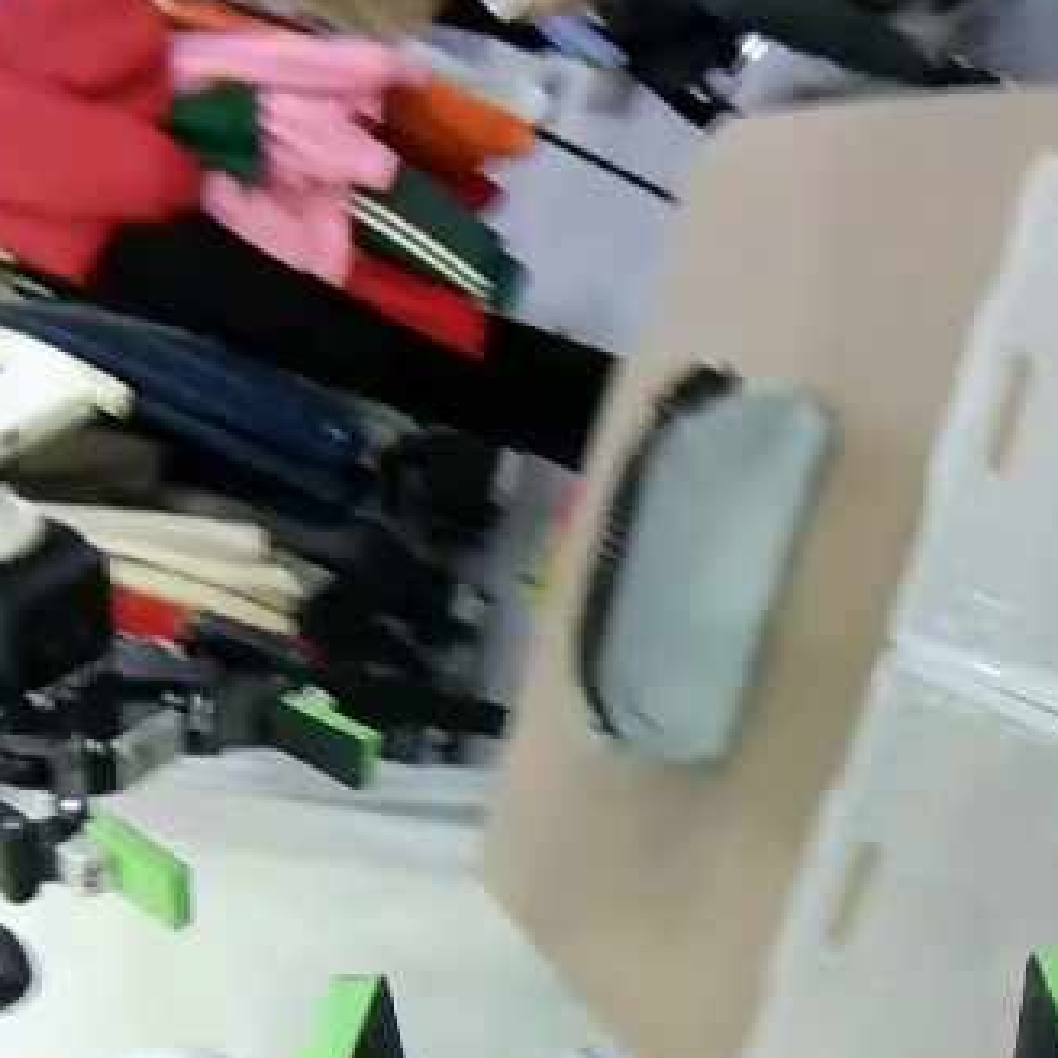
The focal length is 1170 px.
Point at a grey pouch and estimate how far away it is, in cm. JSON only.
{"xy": [708, 508], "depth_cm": 63.6}
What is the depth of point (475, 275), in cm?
163.9
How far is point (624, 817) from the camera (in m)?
0.727
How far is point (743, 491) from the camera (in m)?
0.642
